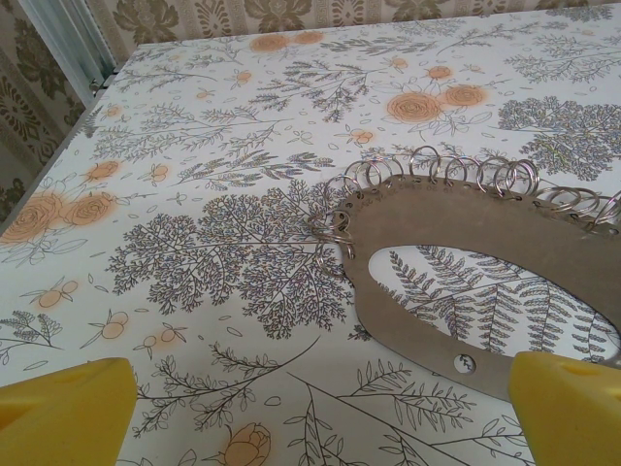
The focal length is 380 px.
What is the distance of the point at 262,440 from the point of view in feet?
0.50

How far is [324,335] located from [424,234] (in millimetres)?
80

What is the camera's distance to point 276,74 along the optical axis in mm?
341

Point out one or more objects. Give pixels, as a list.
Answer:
- keyring [466,209]

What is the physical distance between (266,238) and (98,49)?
0.35 metres

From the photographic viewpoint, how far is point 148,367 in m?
0.18

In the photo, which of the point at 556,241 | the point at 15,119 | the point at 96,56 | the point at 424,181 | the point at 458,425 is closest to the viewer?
the point at 458,425

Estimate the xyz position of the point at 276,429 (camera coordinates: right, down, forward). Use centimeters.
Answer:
(-1.5, 8.0, 15.4)

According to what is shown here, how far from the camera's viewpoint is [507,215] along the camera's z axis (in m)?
0.21

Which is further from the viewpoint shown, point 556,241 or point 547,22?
point 547,22

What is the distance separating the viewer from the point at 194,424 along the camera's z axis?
6.22 inches

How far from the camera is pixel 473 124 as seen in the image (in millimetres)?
267

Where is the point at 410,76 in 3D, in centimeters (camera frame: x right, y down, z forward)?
(8.2, -13.2, 31.6)

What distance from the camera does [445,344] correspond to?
169mm

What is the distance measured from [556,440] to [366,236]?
0.14 m

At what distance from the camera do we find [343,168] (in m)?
0.25

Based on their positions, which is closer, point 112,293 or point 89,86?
point 112,293

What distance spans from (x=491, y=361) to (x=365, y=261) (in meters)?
0.07
